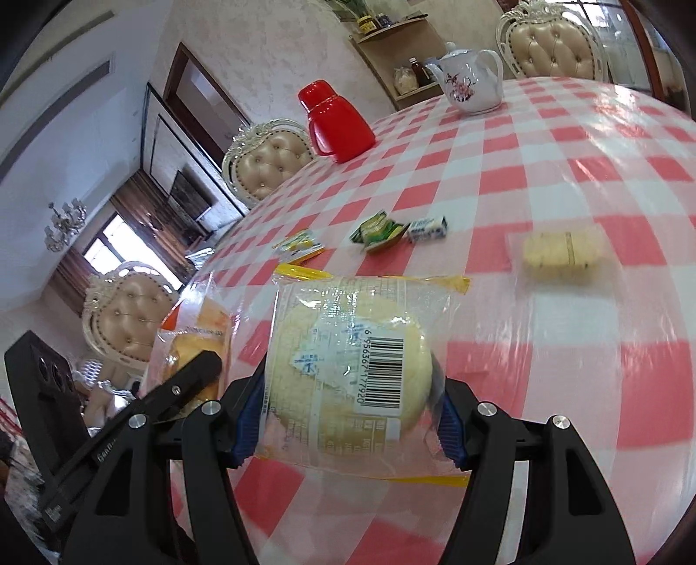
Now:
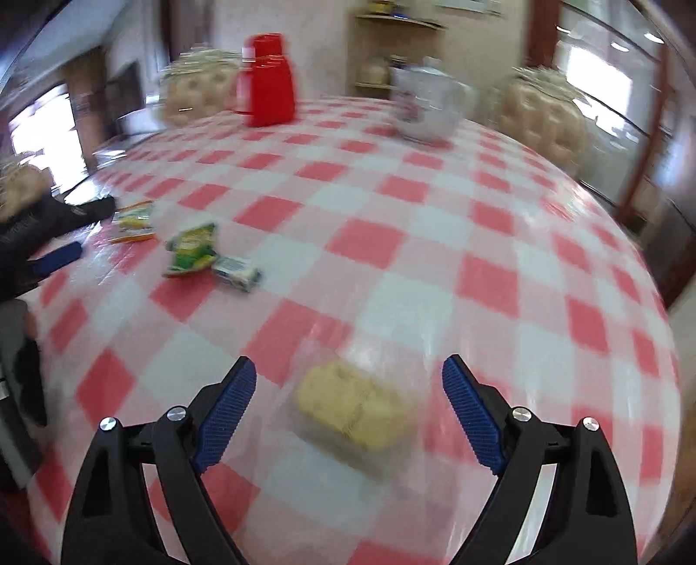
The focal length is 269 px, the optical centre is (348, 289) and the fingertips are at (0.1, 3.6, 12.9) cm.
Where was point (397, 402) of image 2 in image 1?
[588, 237]
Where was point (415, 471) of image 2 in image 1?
[627, 282]
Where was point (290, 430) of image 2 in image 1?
[532, 293]
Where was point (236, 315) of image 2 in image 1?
[445, 251]
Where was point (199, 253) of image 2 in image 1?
[388, 229]
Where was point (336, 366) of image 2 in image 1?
[538, 234]
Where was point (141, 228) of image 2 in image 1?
[312, 246]
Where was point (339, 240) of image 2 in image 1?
[485, 186]
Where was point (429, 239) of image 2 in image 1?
[540, 162]
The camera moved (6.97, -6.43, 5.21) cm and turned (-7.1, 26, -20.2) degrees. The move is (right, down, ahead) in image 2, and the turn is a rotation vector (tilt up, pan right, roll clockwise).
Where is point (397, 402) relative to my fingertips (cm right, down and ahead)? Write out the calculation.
Match in image 1: (588, 237)
Lens distortion: large, but it mostly cancels out here
Corrected for the turn = (588, 237) rotated by (7.1, -26, 20.2) degrees = (434, 268)
Shift in y = 268 - 402 = -134 px
Pixels from centre = 268 - 289 = -21 px
Depth = (focal length · move down - pixels from centre · move ahead) / shift = (269 · (-6.43) - (-21) · 5.21) / (-134) = (-1729.67 - (-109.41)) / (-134) = -1620.26 / (-134) = 12.1 cm
Right of the camera ≈ 2.4 cm
Down from the camera ≈ 5.5 cm
From the fingertips = (right, down, depth) - fingertips = (2.4, 5.5, 12.1) - (0.1, 3.6, 12.9) = (2.3, 1.9, -0.8) cm
If I closed now, would that point be between the fingertips? maybe
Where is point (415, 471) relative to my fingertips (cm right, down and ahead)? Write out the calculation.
Match in image 1: (627, 282)
Lens distortion: large, but it mostly cancels out here
Corrected for the turn = (627, 282) rotated by (7.1, -26, 20.2) degrees = (442, 308)
Shift in y = 308 - 471 = -163 px
Pixels from centre = 308 - 289 = 19 px
Depth = (focal length · move down - pixels from centre · move ahead) / shift = (269 · (-6.43) - 19 · 5.21) / (-163) = (-1729.67 - 98.99) / (-163) = -1828.66 / (-163) = 11.2 cm
Right of the camera ≈ 3.4 cm
Down from the camera ≈ 9.4 cm
From the fingertips = (right, down, depth) - fingertips = (3.4, 9.4, 11.2) - (0.1, 3.6, 12.9) = (3.3, 5.8, -1.7) cm
If I closed now, would that point be between the fingertips? no
